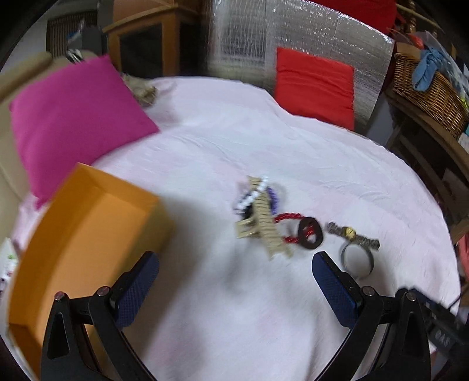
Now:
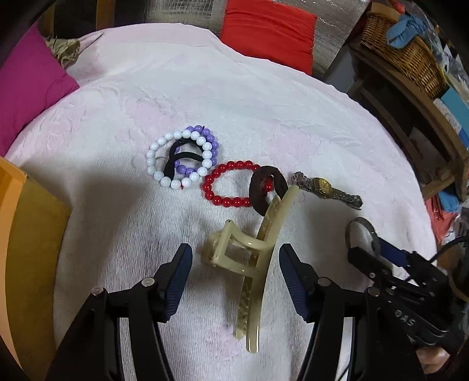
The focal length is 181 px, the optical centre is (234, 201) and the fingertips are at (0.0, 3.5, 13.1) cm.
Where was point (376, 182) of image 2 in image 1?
[397, 229]
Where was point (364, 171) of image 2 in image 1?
[387, 220]
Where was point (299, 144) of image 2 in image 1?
[335, 201]
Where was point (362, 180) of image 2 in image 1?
[384, 228]
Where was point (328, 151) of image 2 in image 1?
[357, 205]
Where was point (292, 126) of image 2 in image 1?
[331, 187]
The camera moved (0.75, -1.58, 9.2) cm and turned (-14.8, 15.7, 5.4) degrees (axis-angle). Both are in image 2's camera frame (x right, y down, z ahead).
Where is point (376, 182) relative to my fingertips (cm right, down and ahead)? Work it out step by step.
Same point in image 1: (397, 229)
Lens distortion: too large to triangulate
Depth by eye ≈ 23.2 cm
Right of the camera ≈ 23.8 cm
Down from the camera ≈ -3.1 cm
Offset = (right, down, depth) − fingertips = (23.8, -3.1, 23.2) − (0.0, 3.5, 13.1) = (23.8, -6.6, 10.1) cm
Between the fingers? no
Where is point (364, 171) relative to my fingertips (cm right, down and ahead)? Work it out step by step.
Same point in image 1: (387, 220)
Lens distortion: too large to triangulate
Depth by eye ≈ 23.2 cm
Right of the camera ≈ 20.9 cm
Down from the camera ≈ -4.8 cm
Offset = (right, down, depth) − fingertips = (20.9, -4.8, 23.2) − (0.0, 3.5, 13.1) = (20.9, -8.3, 10.1) cm
Between the fingers? no
